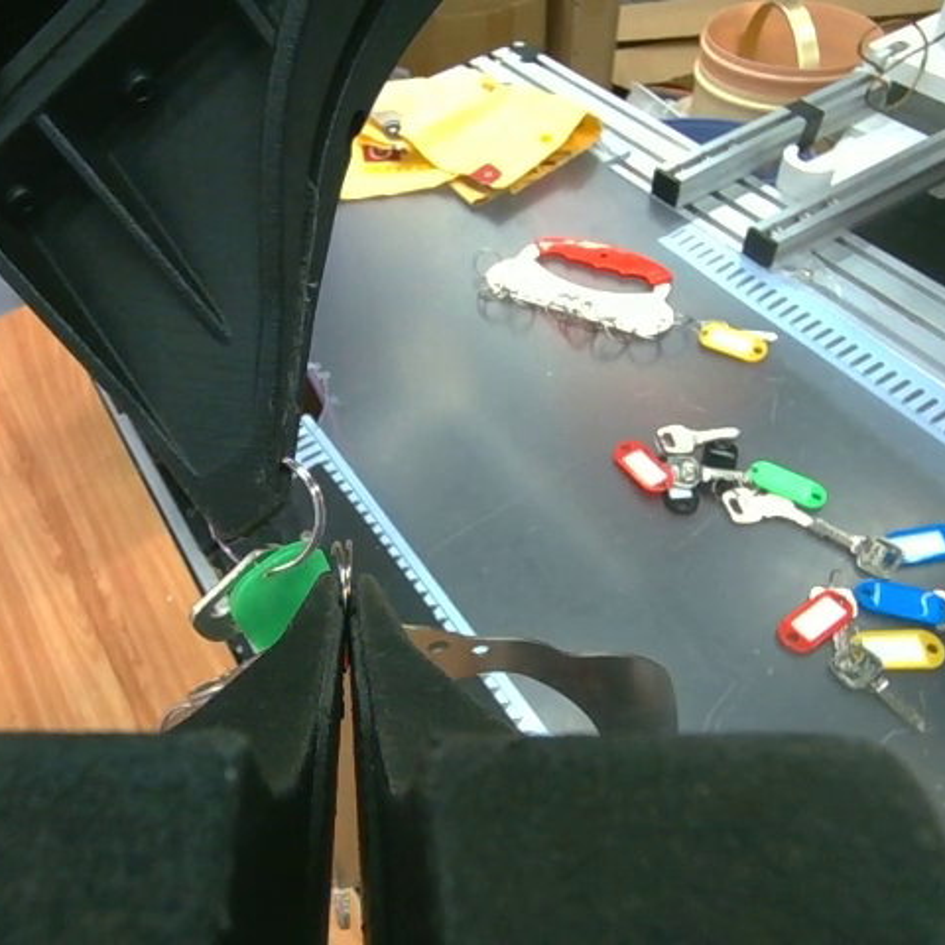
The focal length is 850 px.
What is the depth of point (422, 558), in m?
0.554
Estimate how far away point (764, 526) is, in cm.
53.5
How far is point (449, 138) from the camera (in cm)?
80.3
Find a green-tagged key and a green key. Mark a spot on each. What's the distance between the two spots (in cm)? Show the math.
Green-tagged key: at (772, 477), depth ≈ 54.9 cm
Green key: at (268, 595), depth ≈ 15.8 cm
Offset in the image plane ≈ 29.1 cm
Depth offset = 54.9 - 15.8 = 39.1 cm
Total distance = sqrt(offset in the image plane^2 + depth offset^2) = sqrt(29.1^2 + 39.1^2) = 48.7 cm
